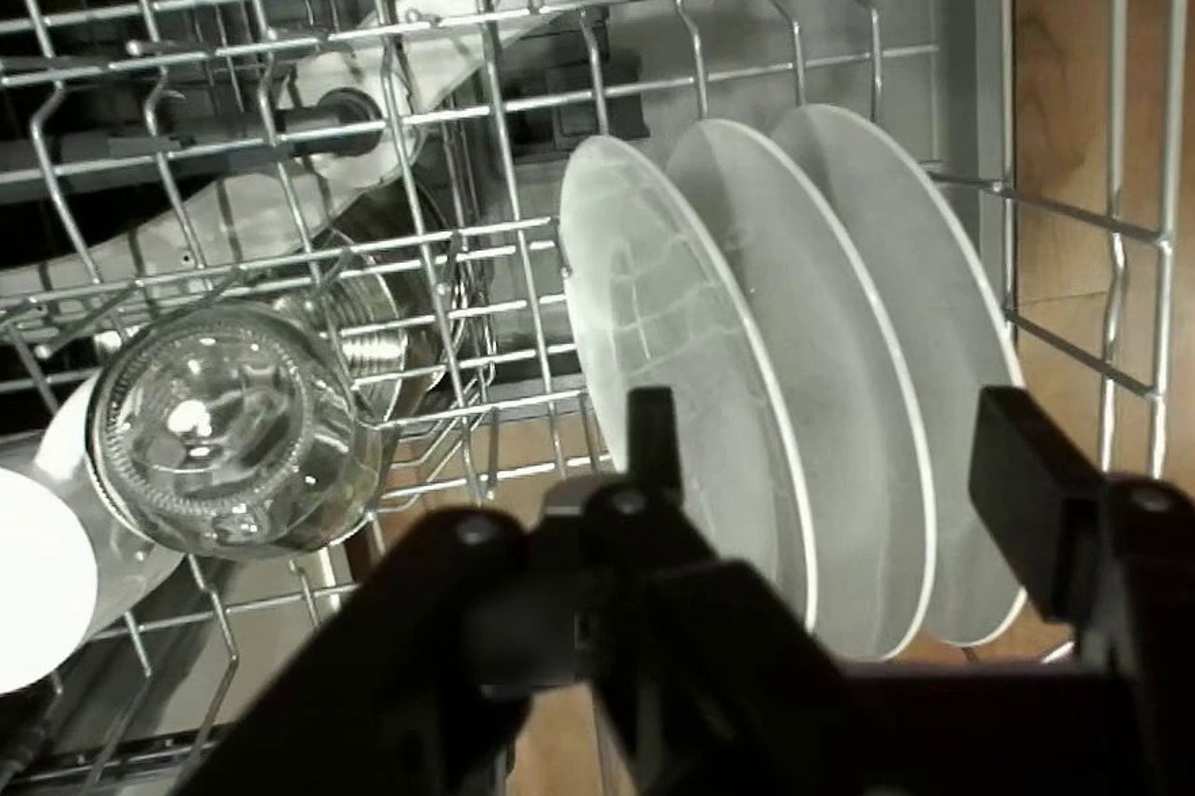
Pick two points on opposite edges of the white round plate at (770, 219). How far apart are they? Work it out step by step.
Real size ≈ 16.8 cm
Edge pixels: (740, 125), (907, 642)
Size in pixels = sqrt((907 - 740)^2 + (642 - 125)^2) = 543 px
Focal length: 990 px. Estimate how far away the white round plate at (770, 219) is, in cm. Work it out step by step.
Distance from the camera = focal length * real size / size in pixels = 990 * 16.8 / 543 = 30.6 cm
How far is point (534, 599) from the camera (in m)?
0.114
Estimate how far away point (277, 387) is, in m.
0.294
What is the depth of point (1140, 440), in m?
1.163
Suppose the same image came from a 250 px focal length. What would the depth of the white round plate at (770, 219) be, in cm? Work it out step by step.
Distance from the camera = focal length * real size / size in pixels = 250 * 16.8 / 543 = 7.7 cm
